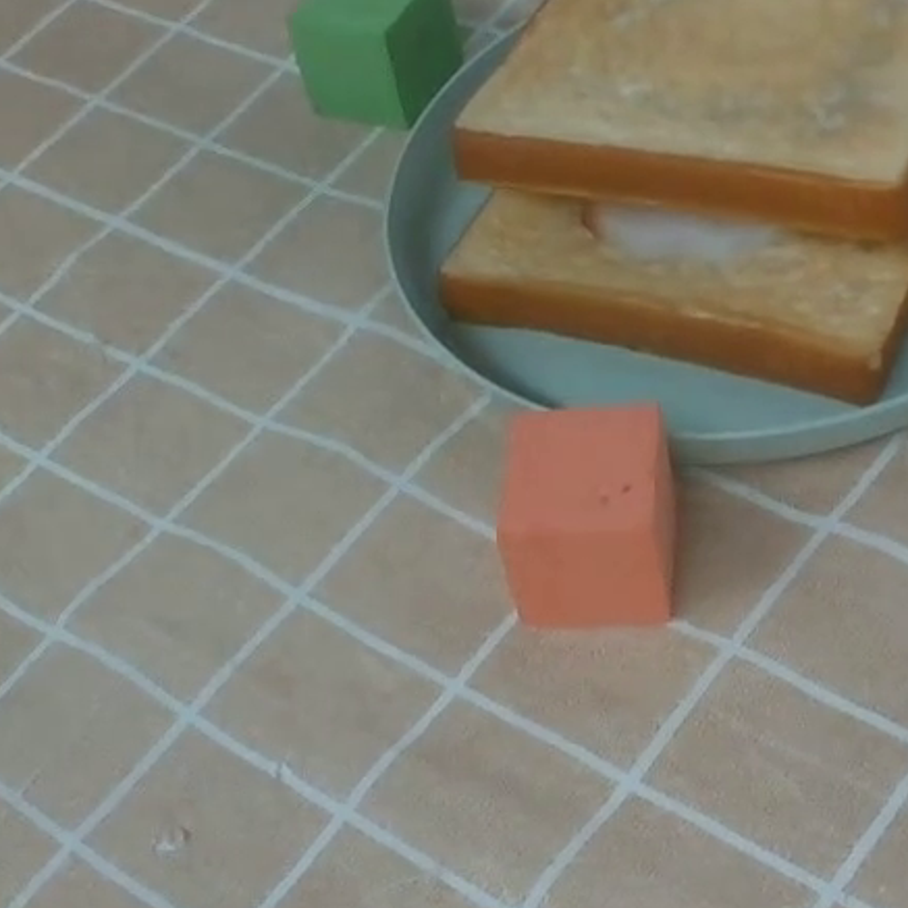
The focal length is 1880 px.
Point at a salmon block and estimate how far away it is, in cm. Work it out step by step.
Pixel: (584, 510)
Edge pixels: (581, 411), (592, 626)
Size in pixels = sqrt((592 - 581)**2 + (626 - 411)**2) = 215 px
Real size ~ 4.9 cm
Distance = focal length * real size / size in pixels = 1880 * 4.9 / 215 = 42.8 cm
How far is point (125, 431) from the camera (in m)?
0.51
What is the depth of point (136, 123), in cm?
59.4
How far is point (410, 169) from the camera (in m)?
0.52
